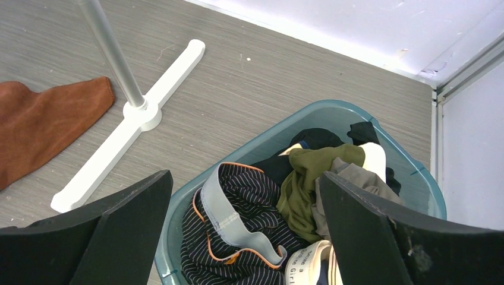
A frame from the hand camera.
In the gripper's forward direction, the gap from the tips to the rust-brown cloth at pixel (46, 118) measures 21.4 cm.
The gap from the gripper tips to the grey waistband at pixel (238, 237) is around 15.3 cm.
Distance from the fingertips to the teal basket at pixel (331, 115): 29.9 cm.
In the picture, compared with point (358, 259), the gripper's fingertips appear higher.
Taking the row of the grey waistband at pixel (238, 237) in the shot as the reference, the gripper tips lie above it.
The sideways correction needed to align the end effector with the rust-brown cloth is 32.1 cm left.
